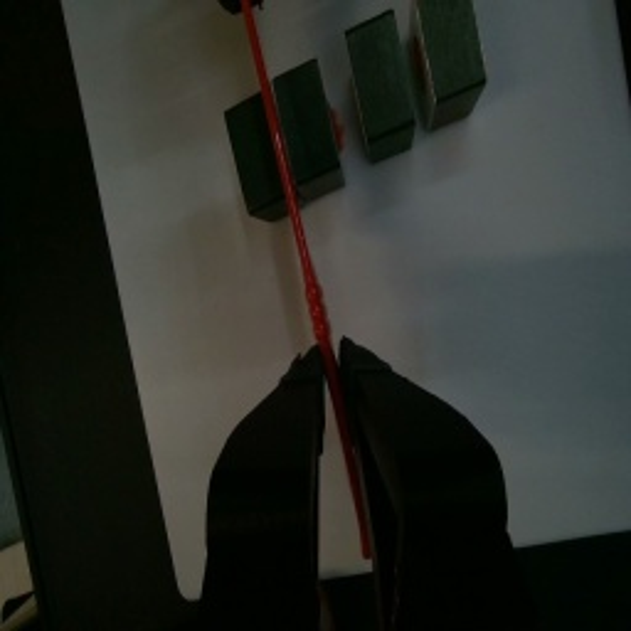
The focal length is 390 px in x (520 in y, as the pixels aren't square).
Operator: Camera distance of the spot at pixel (122, 575)? Give it in inches.
Robot: 9.6in
Operator: When you look at this picture and think about how far things are from the camera, which would you say is nearer, the spot at pixel (287, 20) or the spot at pixel (30, 469)?
Robot: The spot at pixel (287, 20)
Operator: From where this photo was taken, how far away is the spot at pixel (173, 65)? Give it in inches.
Robot: 8.4in
Operator: i need the depth for the spot at pixel (227, 420)
Give it in inches.
Robot: 8.5in
Operator: Could you estimate how far the spot at pixel (430, 319) is from the camera? Give it in inches.
Robot: 7.5in
Operator: So how far is the spot at pixel (30, 469) from the spot at pixel (173, 65)? Give it in inches.
Robot: 8.5in
